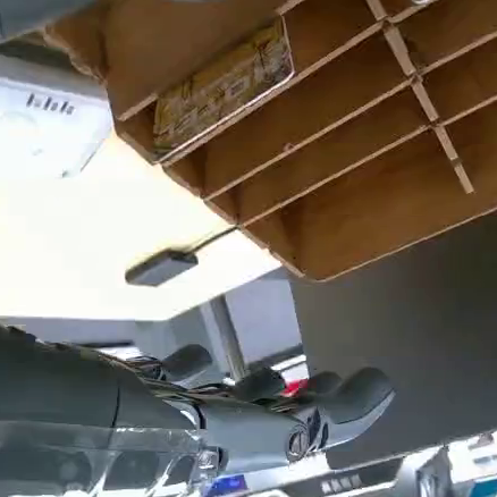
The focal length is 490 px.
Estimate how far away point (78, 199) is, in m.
0.356
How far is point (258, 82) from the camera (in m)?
0.148
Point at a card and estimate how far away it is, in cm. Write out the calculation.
Position in the image: (225, 84)
Edge pixels: (153, 135), (290, 44)
Size in the image = sqrt((290 - 153)^2 + (135 - 44)^2) = 164 px
Actual size ≈ 5.5 cm
Depth = focal length * actual size / size in the image = 490 * 5.5 / 164 = 16.4 cm
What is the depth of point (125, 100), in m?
0.188
